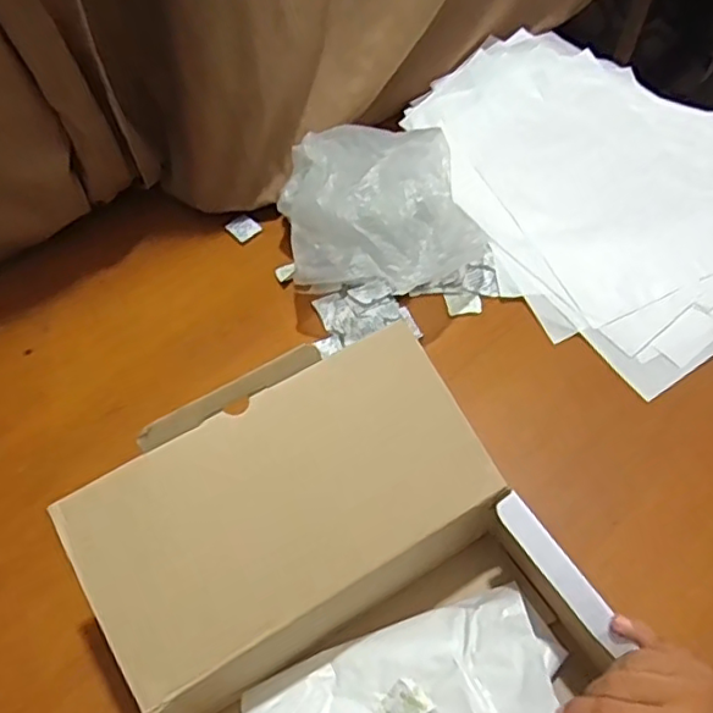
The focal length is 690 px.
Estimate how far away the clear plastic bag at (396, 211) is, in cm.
68.5
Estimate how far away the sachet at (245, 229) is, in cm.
76.7
